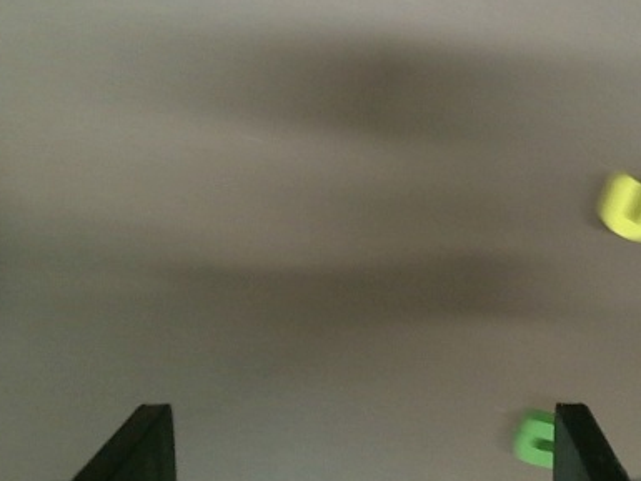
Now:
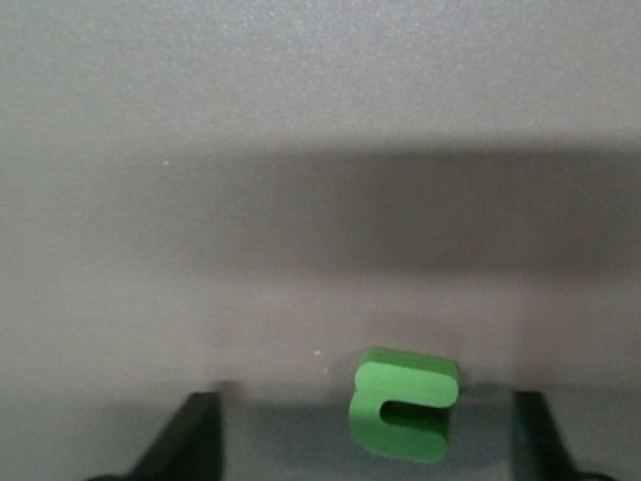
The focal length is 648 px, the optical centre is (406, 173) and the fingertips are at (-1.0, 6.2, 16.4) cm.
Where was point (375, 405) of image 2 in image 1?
[529, 439]
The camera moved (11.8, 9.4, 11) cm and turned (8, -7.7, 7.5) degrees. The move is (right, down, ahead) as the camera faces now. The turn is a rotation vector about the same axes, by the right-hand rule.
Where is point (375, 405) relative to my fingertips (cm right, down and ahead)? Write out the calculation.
Same point in image 1: (529, 439)
Lens distortion: small
Corrected for the turn = (529, 439) rotated by (-8, 7.7, -7.5) degrees = (679, 539)
Disparity in x = 679 - 375 = 304 px
Pixels from centre = 679 - 406 = 273 px
Depth = (focal length * move right - pixels from centre * move ahead) / disparity = (648 * 11.8 - 273 * 11) / 304 = (7646.4 - 3003) / 304 = 4643.4 / 304 = 15.3 cm
Right of the camera = (x - centre x) * depth / focal length = (375 - 406) * 15.3 / 648 = -0.7 cm
Down from the camera = (y - centre y) * depth / focal length = (405 - 173) * 15.3 / 648 = 5.5 cm
Offset = (right, down, depth) - fingertips = (-0.7, 5.5, 15.3) - (-1.0, 6.2, 16.4) = (0.3, -0.7, -1.1) cm
Between the fingers? yes
